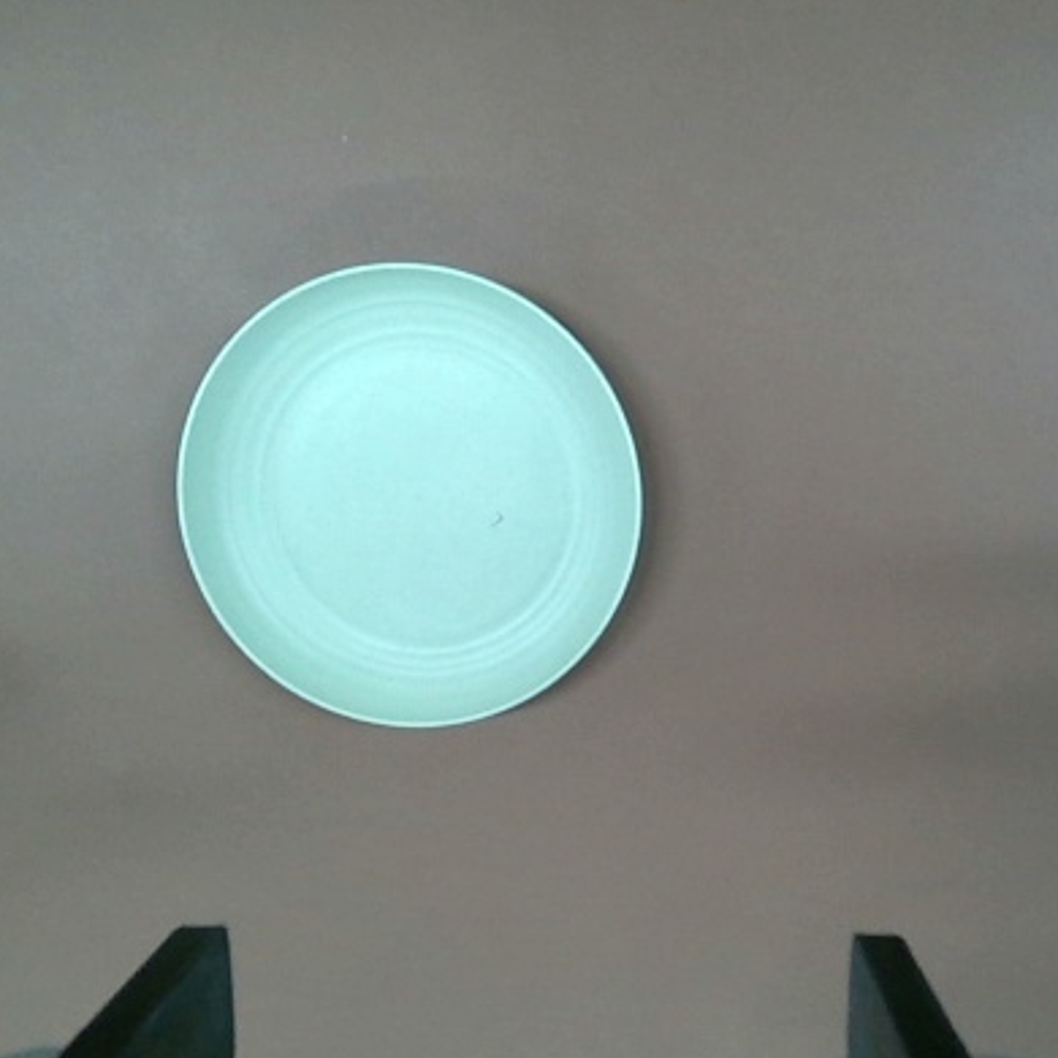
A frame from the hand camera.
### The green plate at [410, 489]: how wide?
22 cm.

